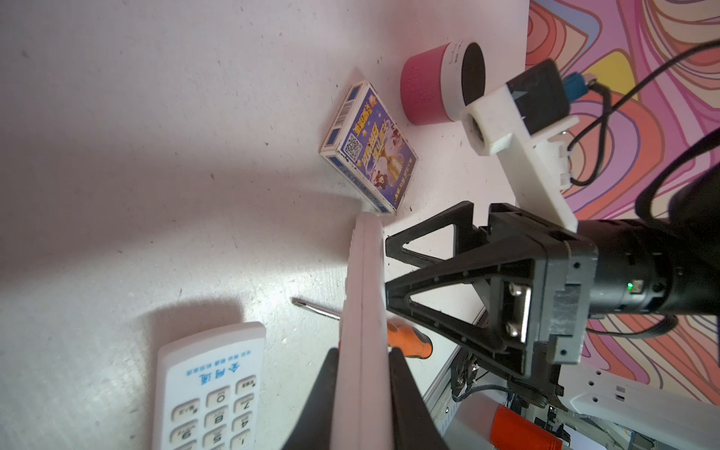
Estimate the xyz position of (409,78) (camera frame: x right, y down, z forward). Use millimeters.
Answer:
(43, -122, 230)

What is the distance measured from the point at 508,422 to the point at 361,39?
0.959 meters

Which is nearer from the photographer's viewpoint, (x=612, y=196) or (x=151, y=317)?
(x=151, y=317)

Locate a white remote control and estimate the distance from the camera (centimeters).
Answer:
(364, 280), 11.5 centimeters

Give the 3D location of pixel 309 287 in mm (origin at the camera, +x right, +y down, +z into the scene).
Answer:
(-40, 47, 190)

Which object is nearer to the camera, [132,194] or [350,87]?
[132,194]

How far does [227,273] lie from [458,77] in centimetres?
21.4

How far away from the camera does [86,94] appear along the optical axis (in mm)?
98

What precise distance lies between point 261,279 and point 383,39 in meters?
0.204

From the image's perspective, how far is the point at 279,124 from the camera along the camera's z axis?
15.6cm

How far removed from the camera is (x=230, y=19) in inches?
5.09

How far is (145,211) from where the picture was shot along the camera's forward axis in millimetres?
115

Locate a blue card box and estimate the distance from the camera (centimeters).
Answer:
(368, 148), 19.0 centimeters

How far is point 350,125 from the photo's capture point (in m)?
0.175

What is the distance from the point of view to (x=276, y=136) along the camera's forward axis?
0.509ft

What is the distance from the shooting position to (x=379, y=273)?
0.406ft

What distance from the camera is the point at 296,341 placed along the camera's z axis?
18.9 centimetres

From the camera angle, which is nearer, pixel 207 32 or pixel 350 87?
pixel 207 32

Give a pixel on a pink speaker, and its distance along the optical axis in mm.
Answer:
[436, 83], 214 mm

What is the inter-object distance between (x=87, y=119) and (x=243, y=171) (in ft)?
0.201
